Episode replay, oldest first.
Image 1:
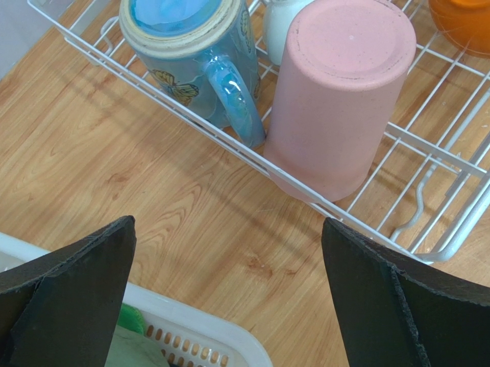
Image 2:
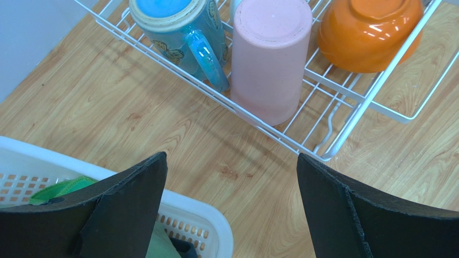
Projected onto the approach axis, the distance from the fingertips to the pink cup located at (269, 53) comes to 7.9 centimeters.
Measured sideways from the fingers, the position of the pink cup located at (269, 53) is 2.8 centimeters to the right.
